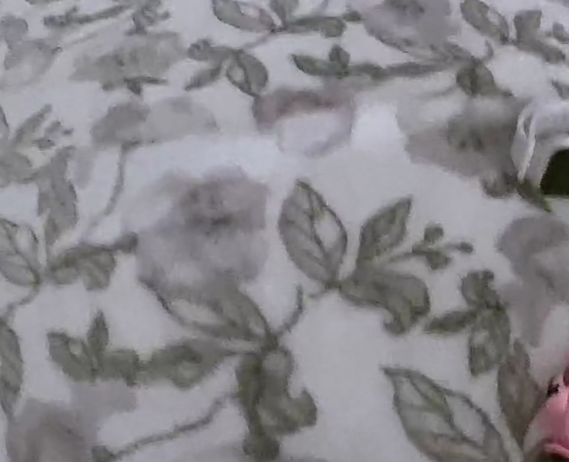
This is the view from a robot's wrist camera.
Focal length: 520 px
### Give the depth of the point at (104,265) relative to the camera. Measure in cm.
21.6 cm.

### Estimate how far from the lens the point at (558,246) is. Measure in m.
0.197 m.

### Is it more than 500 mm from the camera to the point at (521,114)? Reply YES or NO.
NO.

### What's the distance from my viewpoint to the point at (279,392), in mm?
178 mm.

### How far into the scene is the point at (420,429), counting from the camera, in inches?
6.5 in.

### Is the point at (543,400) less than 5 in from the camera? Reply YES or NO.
NO.

